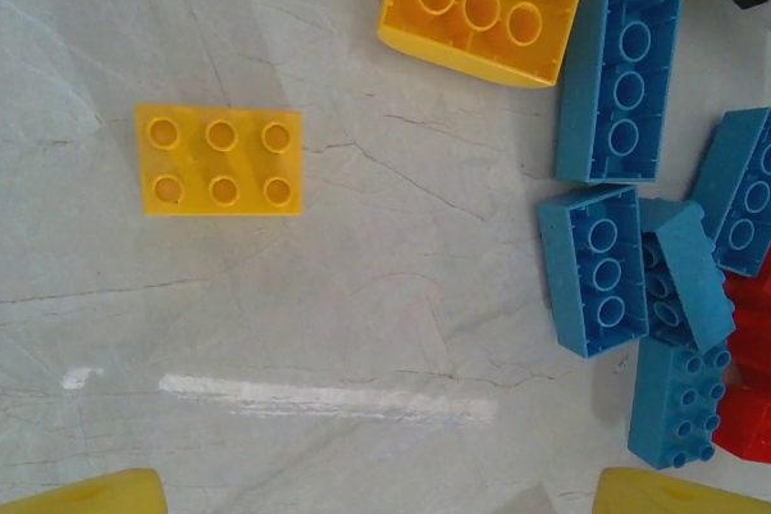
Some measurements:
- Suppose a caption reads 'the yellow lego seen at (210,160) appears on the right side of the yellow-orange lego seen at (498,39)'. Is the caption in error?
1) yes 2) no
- 1) yes
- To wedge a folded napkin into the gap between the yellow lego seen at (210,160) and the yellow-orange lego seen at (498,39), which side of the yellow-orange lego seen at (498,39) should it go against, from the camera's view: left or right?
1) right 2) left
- 2) left
